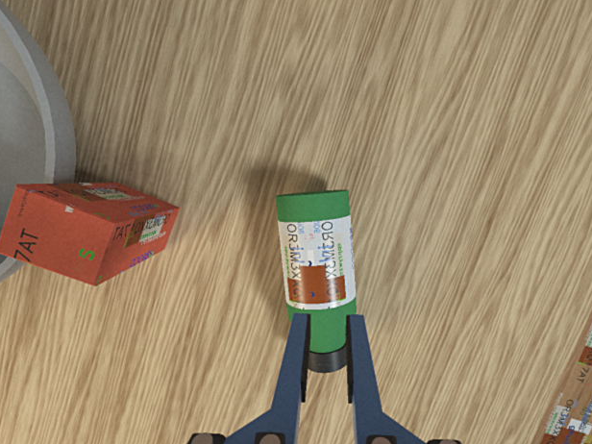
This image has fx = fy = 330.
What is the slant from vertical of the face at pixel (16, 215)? 90 deg.
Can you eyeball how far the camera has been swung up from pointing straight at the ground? 7 deg.
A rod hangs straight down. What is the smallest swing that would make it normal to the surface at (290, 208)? 39 deg.
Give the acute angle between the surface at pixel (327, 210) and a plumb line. 73 deg.
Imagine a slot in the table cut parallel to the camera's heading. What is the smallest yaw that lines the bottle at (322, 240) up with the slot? 2 deg.
